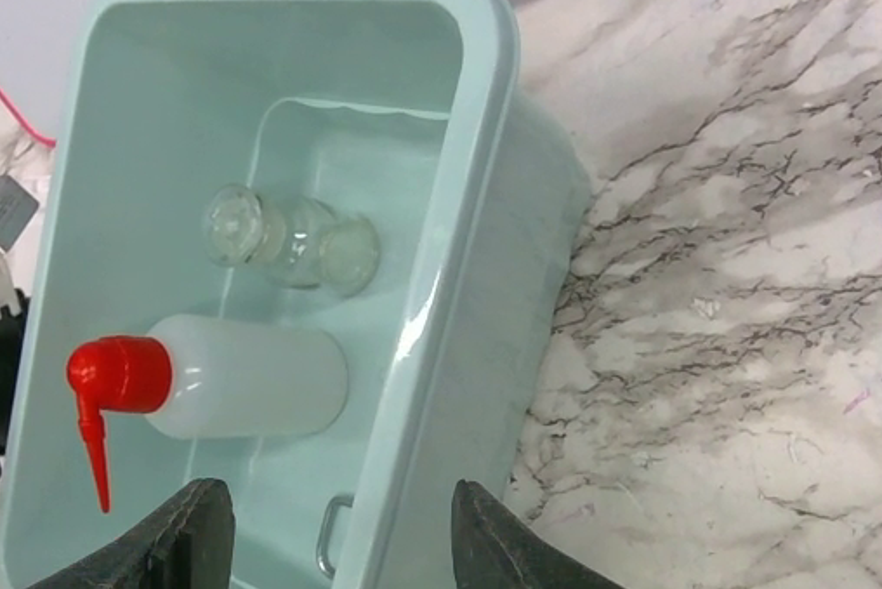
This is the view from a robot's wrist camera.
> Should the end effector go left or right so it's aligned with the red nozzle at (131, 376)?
left
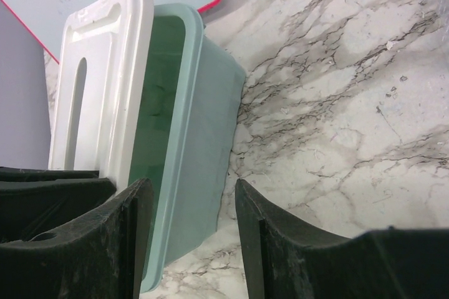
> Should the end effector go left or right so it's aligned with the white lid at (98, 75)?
left
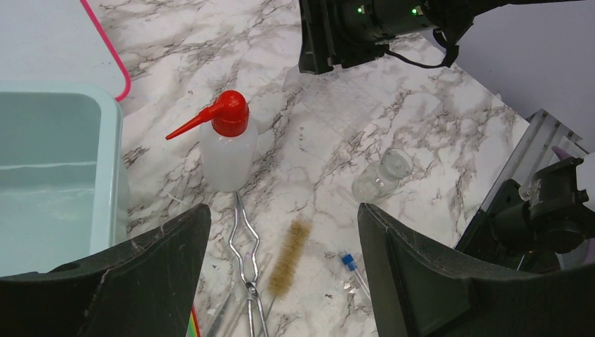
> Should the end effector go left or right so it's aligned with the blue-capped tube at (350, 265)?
right
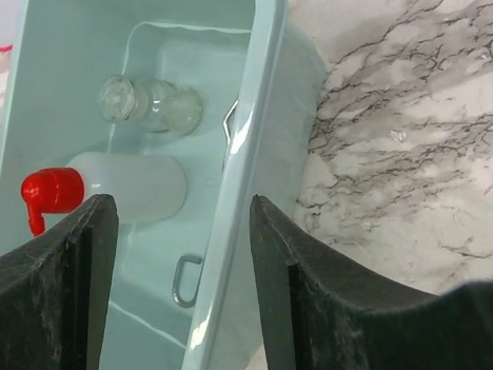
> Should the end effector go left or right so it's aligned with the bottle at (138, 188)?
left
